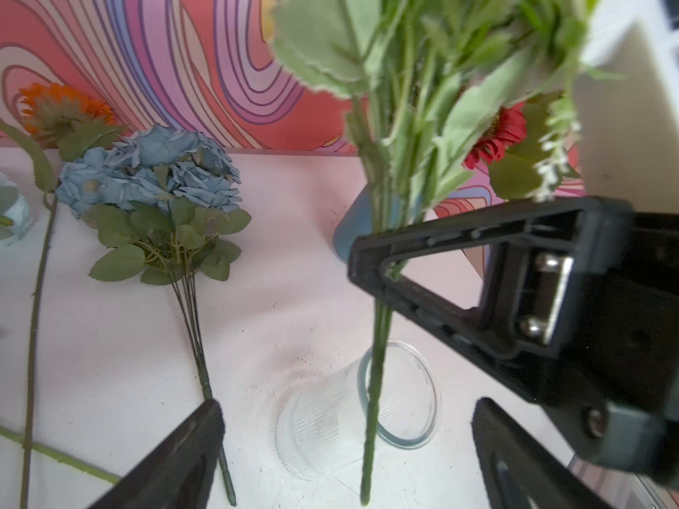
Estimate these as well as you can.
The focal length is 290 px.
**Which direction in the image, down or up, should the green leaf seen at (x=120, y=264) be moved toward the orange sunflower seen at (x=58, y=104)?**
up

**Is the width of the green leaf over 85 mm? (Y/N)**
N

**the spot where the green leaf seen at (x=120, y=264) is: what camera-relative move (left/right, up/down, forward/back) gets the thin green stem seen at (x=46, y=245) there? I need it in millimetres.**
94 mm right; 21 mm down; 11 mm back

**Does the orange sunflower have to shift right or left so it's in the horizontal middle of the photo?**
right

